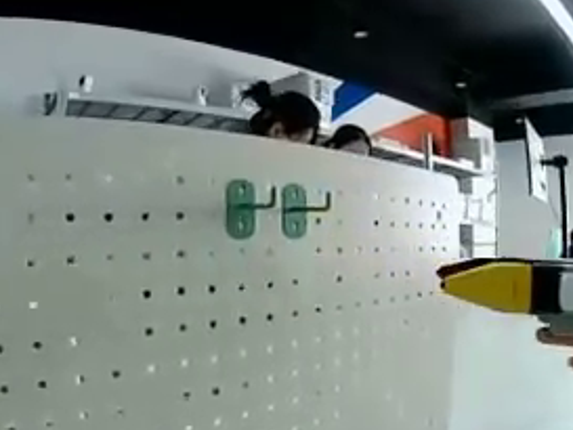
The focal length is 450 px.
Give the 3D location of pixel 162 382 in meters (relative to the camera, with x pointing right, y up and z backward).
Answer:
(-0.087, -0.115, -0.285)

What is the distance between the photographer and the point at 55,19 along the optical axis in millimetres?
2485

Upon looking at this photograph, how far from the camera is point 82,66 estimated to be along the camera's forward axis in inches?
101.31

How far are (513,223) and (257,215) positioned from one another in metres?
5.227

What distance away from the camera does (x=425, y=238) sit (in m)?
0.486

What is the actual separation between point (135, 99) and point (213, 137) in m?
2.239

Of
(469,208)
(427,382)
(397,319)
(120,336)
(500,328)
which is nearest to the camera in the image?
(120,336)

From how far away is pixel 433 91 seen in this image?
170.34 inches

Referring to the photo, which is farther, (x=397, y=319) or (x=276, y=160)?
(x=397, y=319)

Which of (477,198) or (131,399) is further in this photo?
(477,198)

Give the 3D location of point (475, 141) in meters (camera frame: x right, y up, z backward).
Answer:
(2.021, 0.846, -4.465)

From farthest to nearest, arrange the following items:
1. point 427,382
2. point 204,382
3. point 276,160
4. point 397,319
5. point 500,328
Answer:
point 500,328 → point 427,382 → point 397,319 → point 276,160 → point 204,382

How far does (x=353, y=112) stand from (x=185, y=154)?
13.282ft

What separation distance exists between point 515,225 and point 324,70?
2890 millimetres

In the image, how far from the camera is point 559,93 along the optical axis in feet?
13.971

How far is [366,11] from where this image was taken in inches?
121.99

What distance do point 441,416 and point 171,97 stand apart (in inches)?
112.28

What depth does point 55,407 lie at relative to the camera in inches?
9.27

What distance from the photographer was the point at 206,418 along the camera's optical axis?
304 millimetres

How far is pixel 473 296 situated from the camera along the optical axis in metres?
0.222

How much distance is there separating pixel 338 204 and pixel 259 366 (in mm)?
159

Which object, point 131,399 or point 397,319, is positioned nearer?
point 131,399

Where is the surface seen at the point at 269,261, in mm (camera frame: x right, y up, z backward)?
(-13, -36, -348)
